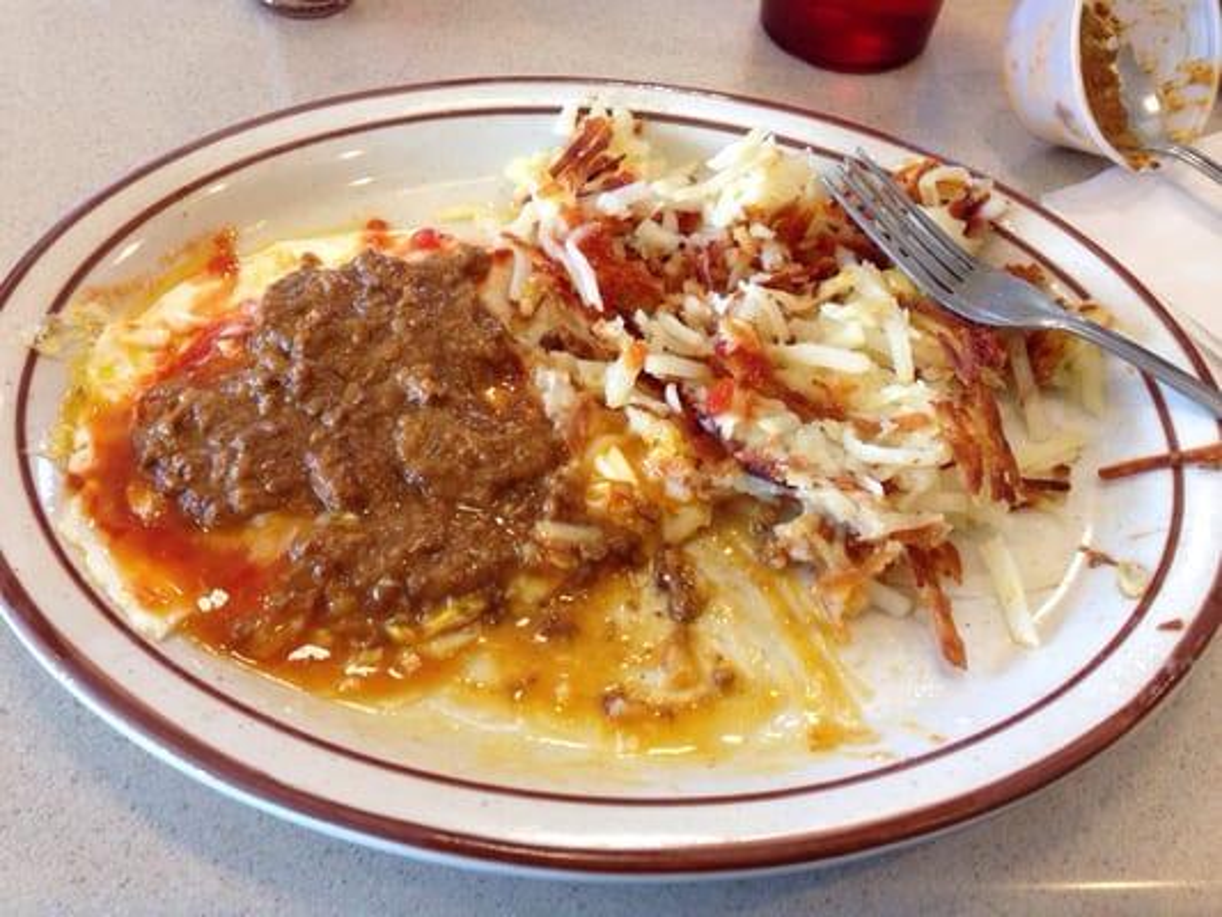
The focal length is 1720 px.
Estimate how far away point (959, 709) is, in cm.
35.5
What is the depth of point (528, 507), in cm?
38.2
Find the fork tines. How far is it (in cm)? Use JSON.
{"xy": [899, 225], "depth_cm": 41.9}
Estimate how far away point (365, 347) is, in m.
0.40
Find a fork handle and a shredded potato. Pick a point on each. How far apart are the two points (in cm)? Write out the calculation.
Fork handle: at (1145, 361), depth ~ 38.8 cm
Shredded potato: at (794, 361), depth ~ 40.0 cm
Offset across the image ~ 7.8 cm
Depth offset = 40.0 - 38.8 = 1.2 cm
Straight-line distance = sqrt(offset across the image**2 + depth offset**2) = sqrt(7.8**2 + 1.2**2) = 7.9 cm
